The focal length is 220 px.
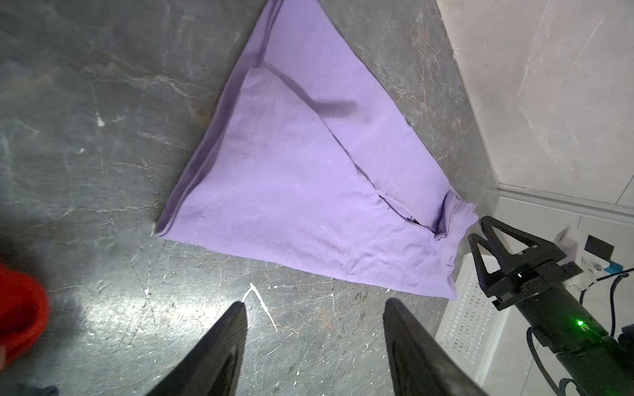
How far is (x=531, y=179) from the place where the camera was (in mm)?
626

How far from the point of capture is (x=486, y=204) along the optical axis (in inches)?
25.05

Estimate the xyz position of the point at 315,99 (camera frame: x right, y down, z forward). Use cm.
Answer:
(-0.2, -7.4, 19.8)

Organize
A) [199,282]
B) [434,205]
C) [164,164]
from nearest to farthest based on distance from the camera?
[164,164] → [199,282] → [434,205]

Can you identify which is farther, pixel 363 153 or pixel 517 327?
pixel 517 327

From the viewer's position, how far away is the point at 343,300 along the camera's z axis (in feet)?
0.957

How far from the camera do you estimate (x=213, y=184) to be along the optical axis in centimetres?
13.9

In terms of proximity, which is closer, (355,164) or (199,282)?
(199,282)

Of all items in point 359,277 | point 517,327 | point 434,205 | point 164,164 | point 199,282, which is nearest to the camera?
point 164,164

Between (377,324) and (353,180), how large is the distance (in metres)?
0.256

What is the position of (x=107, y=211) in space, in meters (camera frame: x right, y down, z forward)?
(-0.121, 0.012, 0.128)

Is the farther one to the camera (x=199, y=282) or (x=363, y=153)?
(x=363, y=153)

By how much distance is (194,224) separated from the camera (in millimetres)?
139

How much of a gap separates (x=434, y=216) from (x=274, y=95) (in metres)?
0.373

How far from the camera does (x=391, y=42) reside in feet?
0.804

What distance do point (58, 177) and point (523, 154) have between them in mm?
770

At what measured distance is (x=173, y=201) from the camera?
143mm

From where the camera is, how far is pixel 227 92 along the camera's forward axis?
0.153m

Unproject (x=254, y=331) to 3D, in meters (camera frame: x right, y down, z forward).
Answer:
(-0.060, 0.127, 0.212)

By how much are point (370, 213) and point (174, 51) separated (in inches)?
9.47

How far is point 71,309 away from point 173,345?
68mm

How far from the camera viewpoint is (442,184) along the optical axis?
403 mm

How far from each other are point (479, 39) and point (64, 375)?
54.3cm
